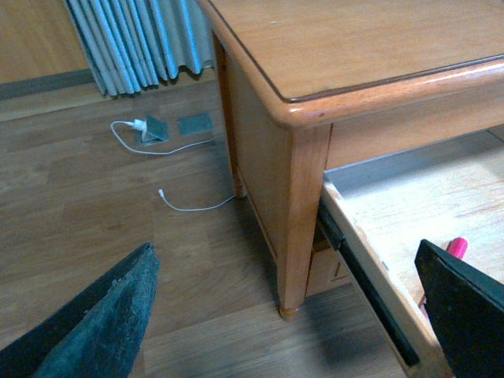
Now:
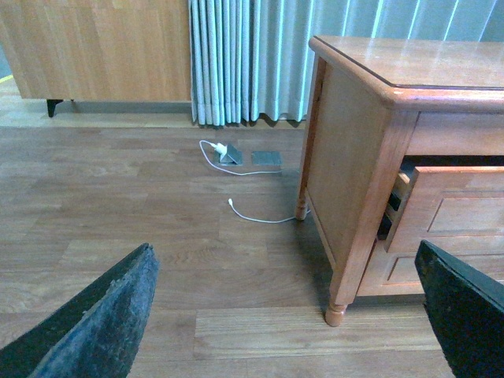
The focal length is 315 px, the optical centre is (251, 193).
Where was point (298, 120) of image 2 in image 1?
hidden
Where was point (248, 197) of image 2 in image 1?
[180, 181]
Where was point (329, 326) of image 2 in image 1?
[285, 322]
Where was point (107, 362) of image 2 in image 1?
on the gripper
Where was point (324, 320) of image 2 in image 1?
[280, 317]
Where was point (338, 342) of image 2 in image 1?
[297, 339]
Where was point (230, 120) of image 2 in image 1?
[146, 83]
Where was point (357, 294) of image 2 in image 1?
[306, 295]
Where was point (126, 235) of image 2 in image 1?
[47, 266]
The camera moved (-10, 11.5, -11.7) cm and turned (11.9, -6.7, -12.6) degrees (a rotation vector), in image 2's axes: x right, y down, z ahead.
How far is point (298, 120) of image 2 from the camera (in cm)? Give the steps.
Match in image 1: hidden, so can't triangulate
Depth by eye ~ 161.7 cm
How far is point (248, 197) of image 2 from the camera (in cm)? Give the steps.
Match in image 1: (180, 181)
Lens distortion: small
With the camera's turn undone = (180, 181) rotated by (-11.9, 6.7, 12.6) degrees = (214, 235)
Disparity in y = 235 - 197 = 38 px
Pixels from centre = 235 - 193 = 42 px
Depth = (focal length * move down - pixels from centre * move ahead) / disparity = (315 * 11.5 - 42 * (-11.7)) / 38 = (3622.5 - (-491.4)) / 38 = 4113.9 / 38 = 108.3 cm
